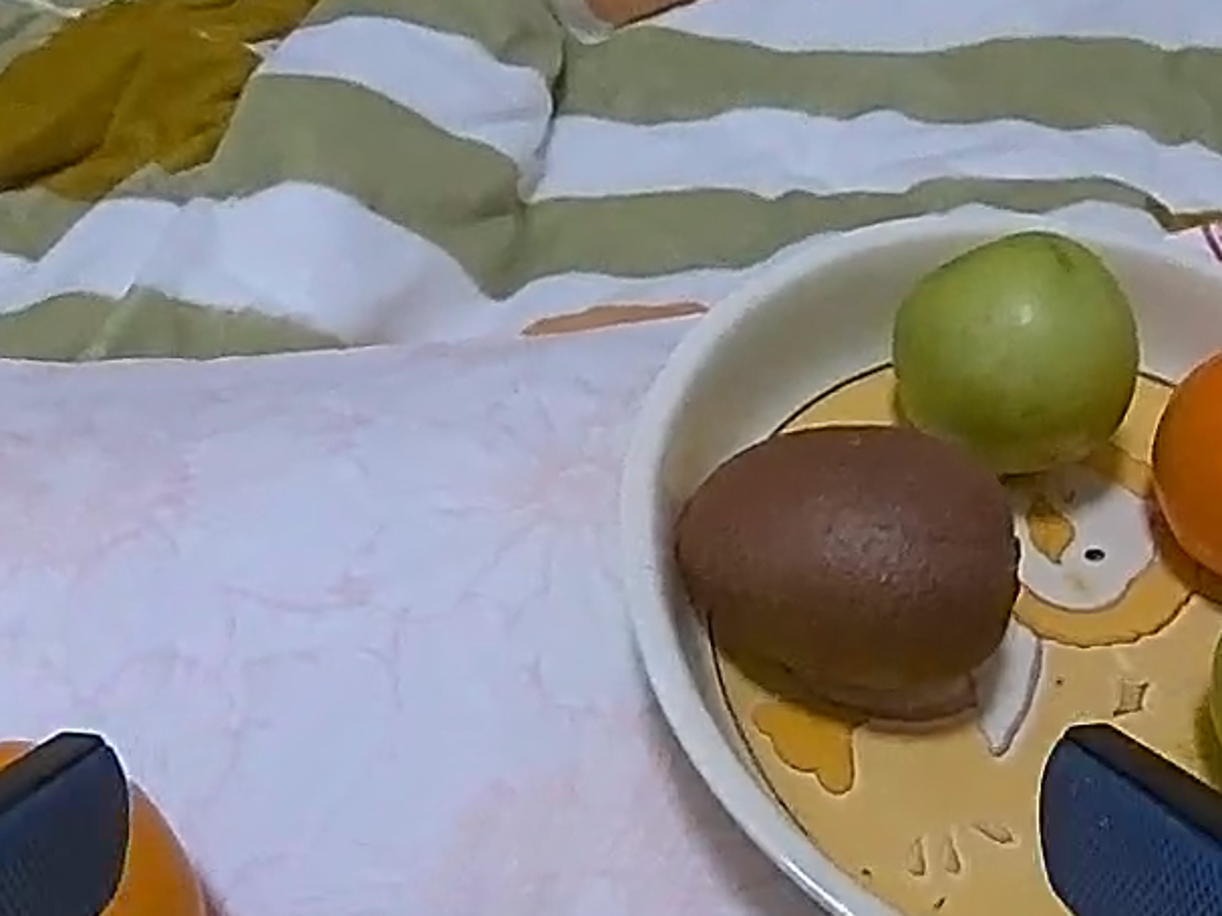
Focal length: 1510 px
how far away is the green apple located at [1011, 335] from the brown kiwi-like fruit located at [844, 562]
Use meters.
About 0.069 meters.
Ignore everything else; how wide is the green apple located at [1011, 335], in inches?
About 2.1 inches.
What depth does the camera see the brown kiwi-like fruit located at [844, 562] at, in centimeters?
About 26.5 centimeters.
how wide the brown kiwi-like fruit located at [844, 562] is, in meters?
About 0.062 meters.
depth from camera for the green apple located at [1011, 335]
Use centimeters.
About 30.0 centimeters.
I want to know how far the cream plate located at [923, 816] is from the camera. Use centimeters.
About 26.6 centimeters.
